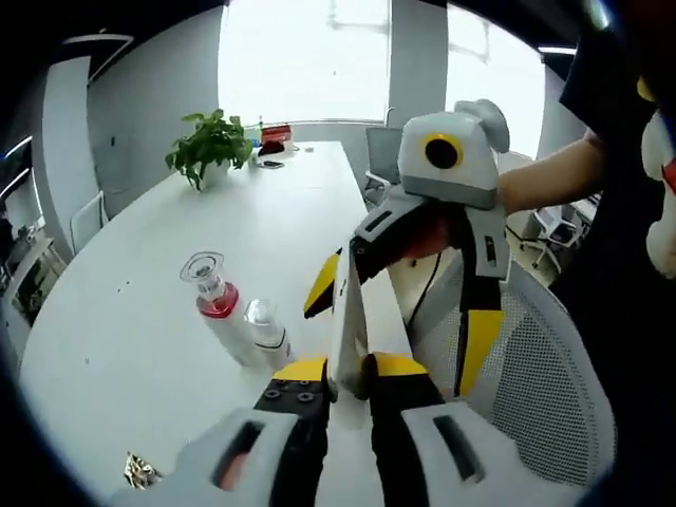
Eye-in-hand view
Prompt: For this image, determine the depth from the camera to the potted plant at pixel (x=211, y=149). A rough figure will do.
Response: roughly 69 centimetres

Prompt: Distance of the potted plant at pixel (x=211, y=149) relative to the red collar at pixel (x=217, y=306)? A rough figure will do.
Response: roughly 78 centimetres

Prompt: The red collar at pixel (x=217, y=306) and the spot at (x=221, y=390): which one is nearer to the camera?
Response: the red collar at pixel (x=217, y=306)

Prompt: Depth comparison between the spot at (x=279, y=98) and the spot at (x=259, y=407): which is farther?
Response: the spot at (x=279, y=98)

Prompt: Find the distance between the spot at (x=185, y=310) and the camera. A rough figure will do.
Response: roughly 32 centimetres

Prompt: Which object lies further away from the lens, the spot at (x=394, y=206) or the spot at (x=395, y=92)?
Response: the spot at (x=395, y=92)

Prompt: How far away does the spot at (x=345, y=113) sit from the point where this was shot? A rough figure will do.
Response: roughly 204 centimetres

